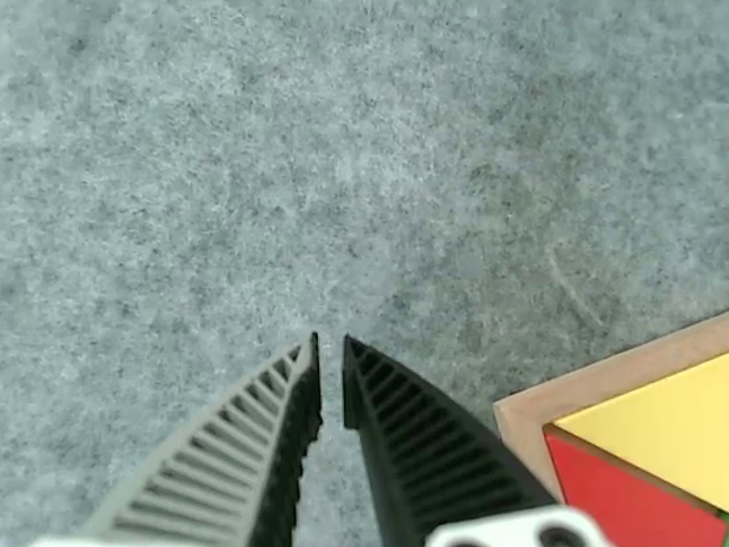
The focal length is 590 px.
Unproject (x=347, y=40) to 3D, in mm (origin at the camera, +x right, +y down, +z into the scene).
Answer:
(-5, -73, 188)

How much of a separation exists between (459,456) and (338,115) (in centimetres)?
12.2

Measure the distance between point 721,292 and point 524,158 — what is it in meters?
0.079

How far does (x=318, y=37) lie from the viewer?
0.187 metres

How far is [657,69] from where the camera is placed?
0.641ft

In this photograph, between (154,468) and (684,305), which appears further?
(684,305)

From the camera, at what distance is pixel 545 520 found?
0.076 meters

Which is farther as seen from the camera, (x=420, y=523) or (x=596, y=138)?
(x=596, y=138)

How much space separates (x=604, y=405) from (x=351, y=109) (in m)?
0.122

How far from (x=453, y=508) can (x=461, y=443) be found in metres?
0.015

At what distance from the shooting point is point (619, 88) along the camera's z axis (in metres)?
0.194

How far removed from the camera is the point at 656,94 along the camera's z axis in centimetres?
19.5

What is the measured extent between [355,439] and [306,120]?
98 mm

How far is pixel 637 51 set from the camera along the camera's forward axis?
19.5 centimetres

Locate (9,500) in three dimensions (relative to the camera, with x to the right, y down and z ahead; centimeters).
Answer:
(-9.9, 6.3, 16.7)

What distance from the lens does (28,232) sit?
0.172 metres

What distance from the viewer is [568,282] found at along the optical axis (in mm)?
188

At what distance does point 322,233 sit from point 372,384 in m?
0.071

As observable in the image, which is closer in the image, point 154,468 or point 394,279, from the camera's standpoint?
point 154,468

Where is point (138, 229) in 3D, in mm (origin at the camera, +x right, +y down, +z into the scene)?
(-66, -13, 175)

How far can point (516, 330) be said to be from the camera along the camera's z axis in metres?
0.185
